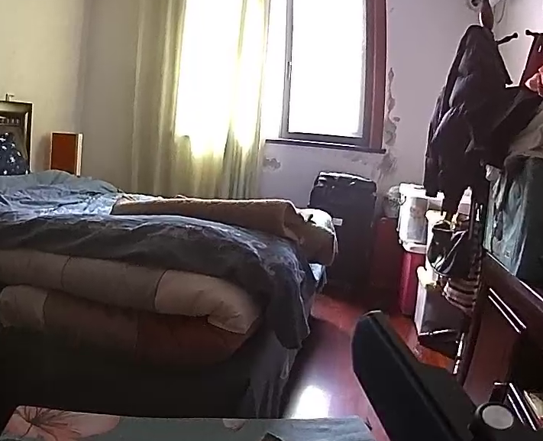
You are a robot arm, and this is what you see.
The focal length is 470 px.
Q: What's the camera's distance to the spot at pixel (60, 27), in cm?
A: 320.0 cm
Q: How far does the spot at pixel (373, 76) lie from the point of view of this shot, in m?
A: 3.292 m
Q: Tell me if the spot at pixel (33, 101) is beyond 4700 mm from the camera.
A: no
